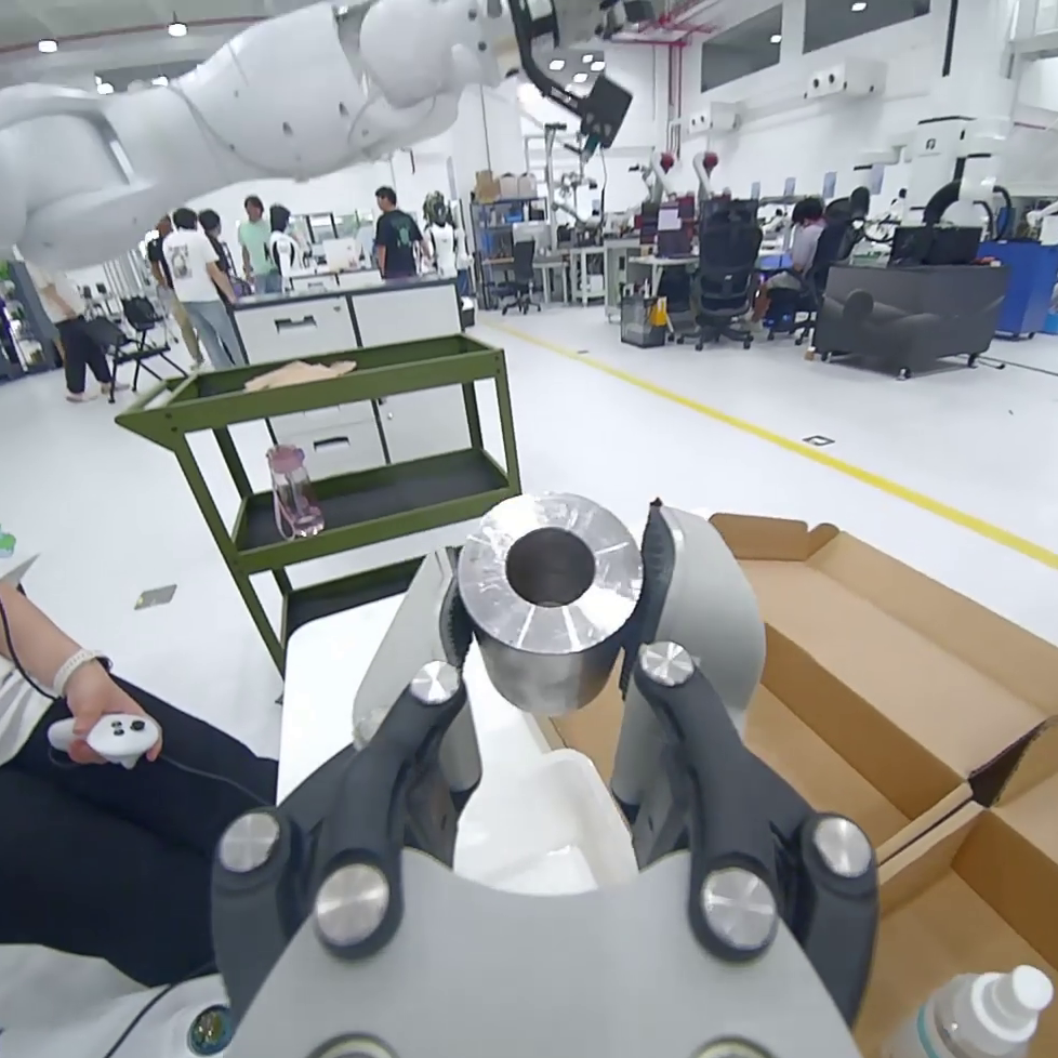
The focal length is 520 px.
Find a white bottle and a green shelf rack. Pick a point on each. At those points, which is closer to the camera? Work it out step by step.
White bottle: at (973, 1029), depth ≈ 18.3 cm
Green shelf rack: at (396, 370), depth ≈ 98.2 cm
Compare the depths: 18.3 < 98.2
Closer to the camera: white bottle
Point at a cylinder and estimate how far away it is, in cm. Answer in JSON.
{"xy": [559, 629], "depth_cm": 10.6}
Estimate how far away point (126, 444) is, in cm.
314.4
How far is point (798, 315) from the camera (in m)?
4.197
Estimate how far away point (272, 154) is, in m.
0.420
